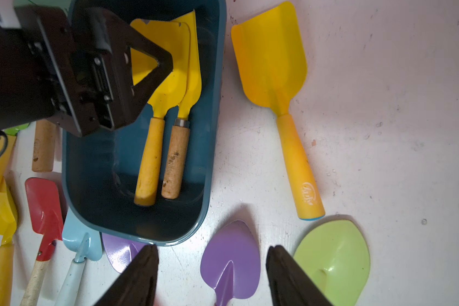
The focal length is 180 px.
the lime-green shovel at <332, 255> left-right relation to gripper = right
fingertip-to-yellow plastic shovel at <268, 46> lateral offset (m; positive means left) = -0.054
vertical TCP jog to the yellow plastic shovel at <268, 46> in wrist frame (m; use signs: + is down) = -0.094
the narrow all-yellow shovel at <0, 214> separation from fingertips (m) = 0.411
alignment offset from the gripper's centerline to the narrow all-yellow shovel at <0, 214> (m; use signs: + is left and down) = 0.356, 0.131
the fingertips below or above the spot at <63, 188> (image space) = below
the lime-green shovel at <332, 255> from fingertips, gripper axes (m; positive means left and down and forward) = -0.127, 0.100, 0.074
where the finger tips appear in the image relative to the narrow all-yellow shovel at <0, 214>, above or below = below
